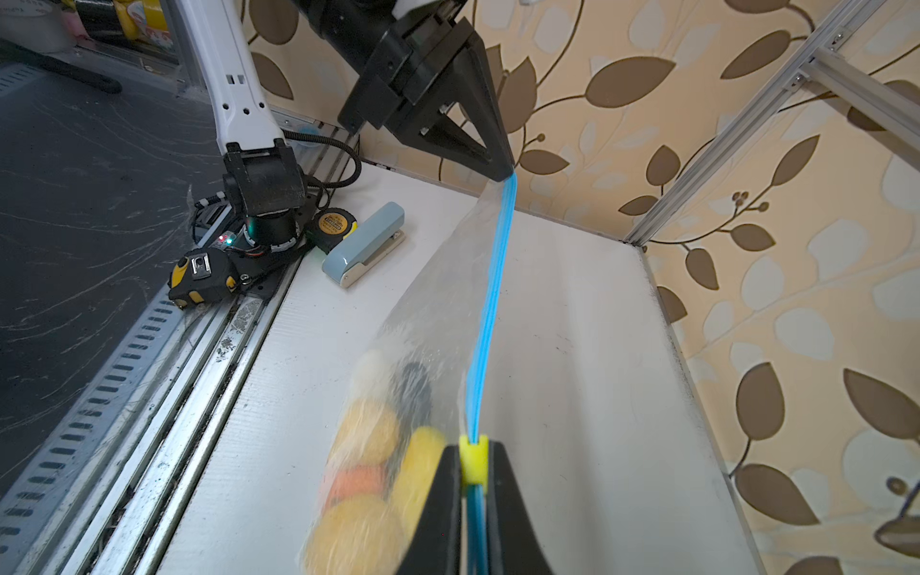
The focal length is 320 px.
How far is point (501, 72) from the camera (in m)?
0.598
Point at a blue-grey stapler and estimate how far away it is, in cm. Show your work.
Location: (378, 234)
Edge pixels: (330, 276), (404, 213)
Size in pixels = √((404 − 330)² + (276 − 213)²) = 97 px
Physical size ≈ 14.7 cm
Depth = focal length × physical size / size in pixels = 320 × 14.7 / 97 = 48.5 cm
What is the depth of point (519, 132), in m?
0.683
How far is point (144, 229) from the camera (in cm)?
43.3
